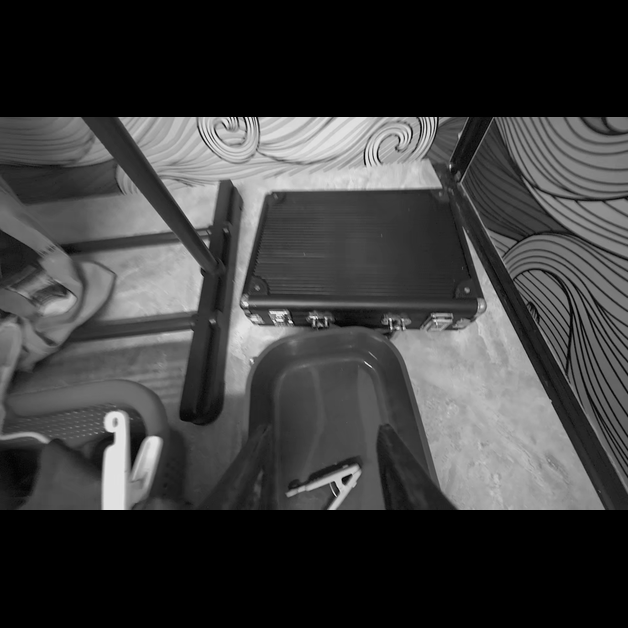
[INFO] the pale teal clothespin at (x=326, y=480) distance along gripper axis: 7 cm
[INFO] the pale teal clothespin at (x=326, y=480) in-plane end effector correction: Right 1 cm; down 16 cm
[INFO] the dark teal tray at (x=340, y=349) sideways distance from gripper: Right 2 cm
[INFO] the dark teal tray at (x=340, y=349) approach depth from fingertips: 16 cm
